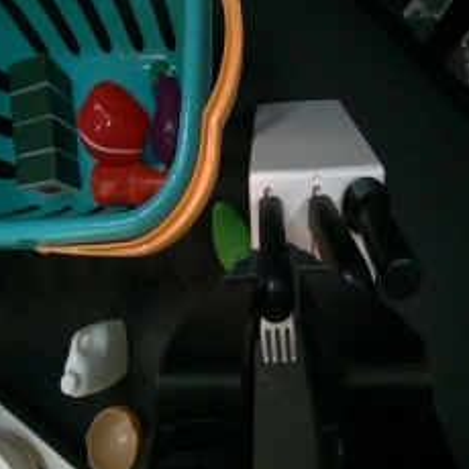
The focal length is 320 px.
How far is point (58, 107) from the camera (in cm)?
28.1
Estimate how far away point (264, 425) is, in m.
0.274
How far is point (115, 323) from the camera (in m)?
0.279
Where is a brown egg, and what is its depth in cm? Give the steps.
Pixel: (115, 441)
Edge pixels: (86, 443), (139, 443)
Apparent span = 139 - 86 = 53 px
Real span ≈ 4.4 cm
Depth = focal length × real span / apparent span = 320 × 4.4 / 53 = 26.6 cm
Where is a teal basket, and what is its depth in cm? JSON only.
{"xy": [119, 227], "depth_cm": 17.0}
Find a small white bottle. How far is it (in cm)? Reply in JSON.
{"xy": [94, 355], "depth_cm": 24.4}
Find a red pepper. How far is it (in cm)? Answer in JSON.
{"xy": [111, 117], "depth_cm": 25.9}
